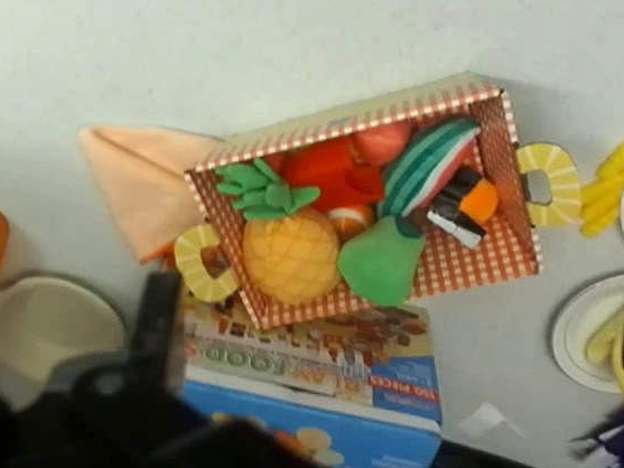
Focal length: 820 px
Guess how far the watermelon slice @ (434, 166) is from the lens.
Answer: 28.3 inches
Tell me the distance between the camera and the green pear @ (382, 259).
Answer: 28.1 inches
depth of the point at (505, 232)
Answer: 29.2 inches
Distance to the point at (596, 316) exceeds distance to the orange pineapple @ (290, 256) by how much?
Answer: 5.1 inches
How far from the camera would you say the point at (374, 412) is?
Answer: 28.9 inches
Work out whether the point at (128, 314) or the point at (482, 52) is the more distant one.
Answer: The point at (128, 314)
